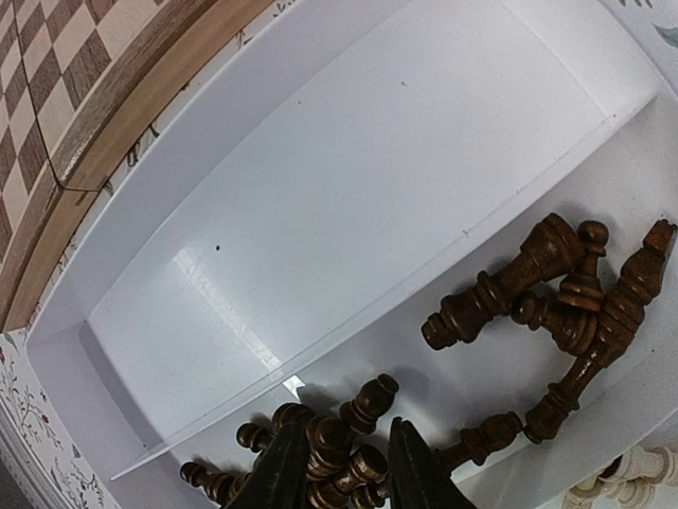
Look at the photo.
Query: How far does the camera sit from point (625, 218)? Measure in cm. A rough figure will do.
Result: It's about 10 cm away.
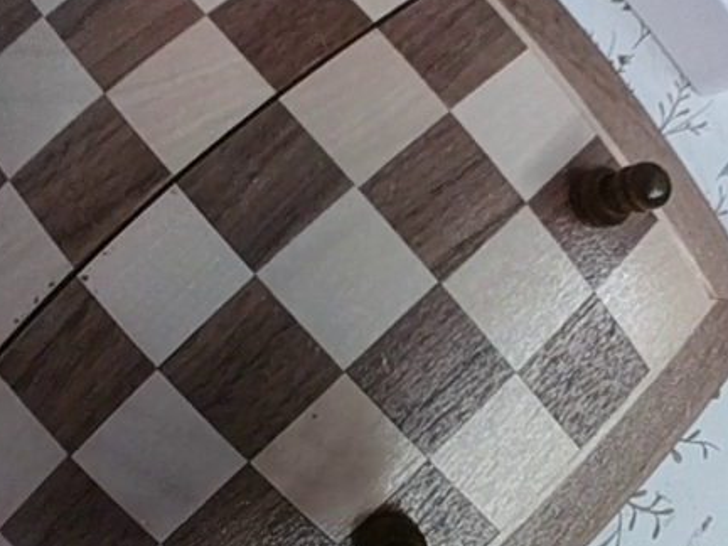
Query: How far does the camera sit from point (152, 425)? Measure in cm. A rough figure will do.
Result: It's about 12 cm away.
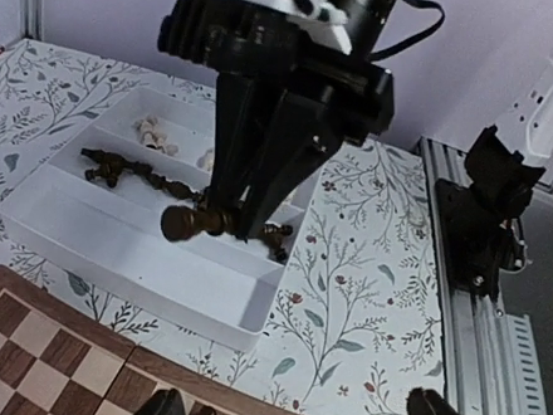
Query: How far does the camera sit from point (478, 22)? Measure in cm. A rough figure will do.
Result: It's about 55 cm away.
